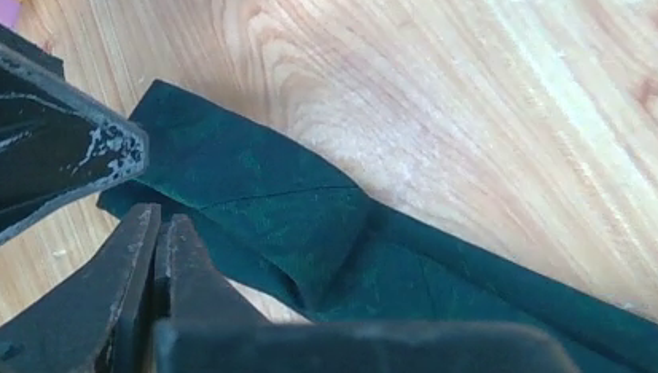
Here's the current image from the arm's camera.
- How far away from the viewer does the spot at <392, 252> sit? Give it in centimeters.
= 22.4
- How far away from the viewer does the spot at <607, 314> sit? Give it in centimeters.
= 21.1
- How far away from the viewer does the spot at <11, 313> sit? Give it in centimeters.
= 25.4
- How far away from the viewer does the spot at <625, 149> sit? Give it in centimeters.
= 21.5
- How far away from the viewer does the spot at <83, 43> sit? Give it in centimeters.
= 25.4
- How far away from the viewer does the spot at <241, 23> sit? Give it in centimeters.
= 24.1
